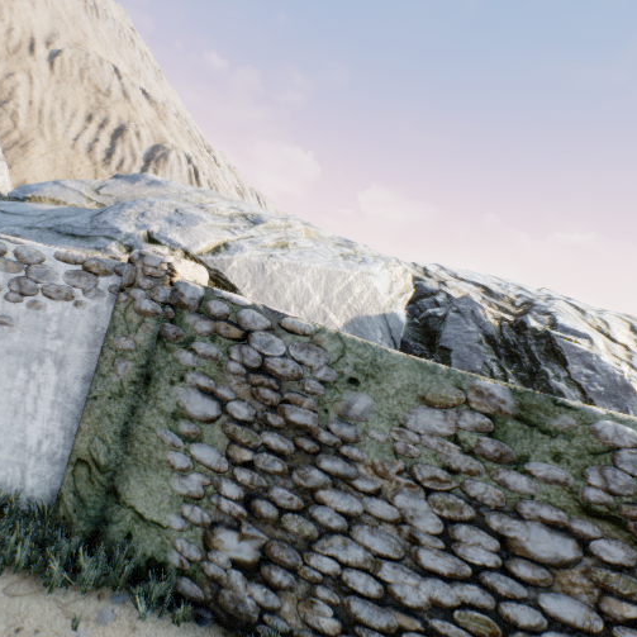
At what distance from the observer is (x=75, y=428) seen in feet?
14.8

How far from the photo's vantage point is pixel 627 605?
336 centimetres

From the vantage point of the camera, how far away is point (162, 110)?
140ft

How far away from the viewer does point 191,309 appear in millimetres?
4190

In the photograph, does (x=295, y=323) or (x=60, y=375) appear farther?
(x=60, y=375)

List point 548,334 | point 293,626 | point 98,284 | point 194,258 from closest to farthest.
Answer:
point 293,626 < point 98,284 < point 194,258 < point 548,334

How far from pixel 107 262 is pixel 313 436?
300cm

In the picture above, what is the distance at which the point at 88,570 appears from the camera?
3.92 meters

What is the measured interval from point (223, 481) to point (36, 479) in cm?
230

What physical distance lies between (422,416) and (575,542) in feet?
4.78

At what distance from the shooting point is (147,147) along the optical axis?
1318 inches

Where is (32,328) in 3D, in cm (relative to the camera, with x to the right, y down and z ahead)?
(-326, 11, 446)

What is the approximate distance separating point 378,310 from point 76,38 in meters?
53.6

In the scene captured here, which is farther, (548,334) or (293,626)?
(548,334)

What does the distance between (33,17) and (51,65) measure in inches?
367

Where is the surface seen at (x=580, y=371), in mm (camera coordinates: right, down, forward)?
(3651, 719, 5948)

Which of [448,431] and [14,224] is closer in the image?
[448,431]

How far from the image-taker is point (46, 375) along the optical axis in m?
4.48

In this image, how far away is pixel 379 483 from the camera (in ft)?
12.3

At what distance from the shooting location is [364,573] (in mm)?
3750

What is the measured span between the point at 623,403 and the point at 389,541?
387 cm

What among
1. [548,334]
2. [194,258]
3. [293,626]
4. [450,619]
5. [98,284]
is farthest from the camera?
[548,334]

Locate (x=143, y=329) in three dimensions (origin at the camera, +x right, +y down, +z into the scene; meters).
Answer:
(-1.86, 0.11, 4.21)
